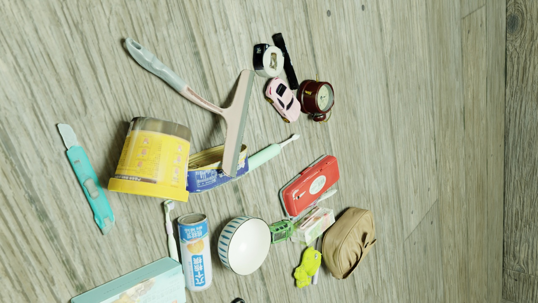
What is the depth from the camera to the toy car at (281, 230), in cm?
89.1
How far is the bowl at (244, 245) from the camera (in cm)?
77.9
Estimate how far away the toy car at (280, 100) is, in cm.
85.0
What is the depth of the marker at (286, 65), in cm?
85.1
